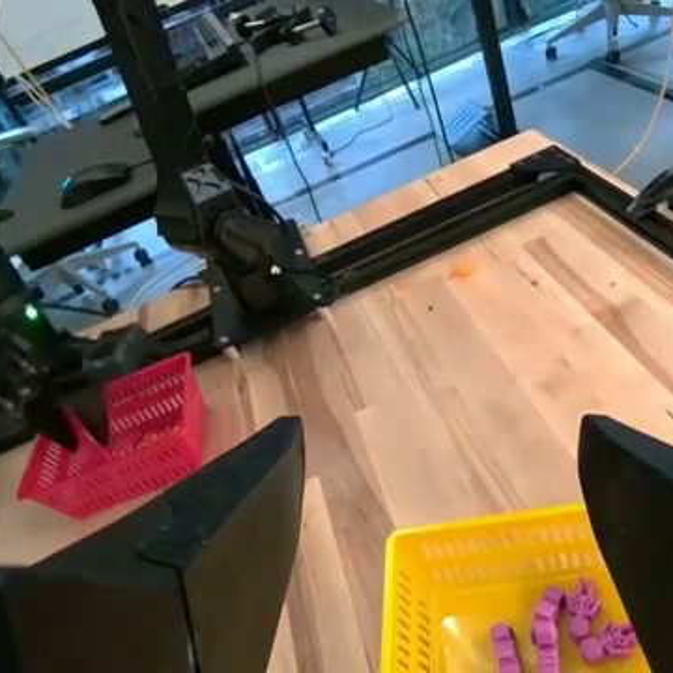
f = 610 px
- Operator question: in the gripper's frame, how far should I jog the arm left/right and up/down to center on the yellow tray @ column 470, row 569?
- It's 0.04 meters to the right and 0.21 meters down in the gripper's frame.
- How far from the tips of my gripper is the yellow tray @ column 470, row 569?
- I estimate 0.29 meters.
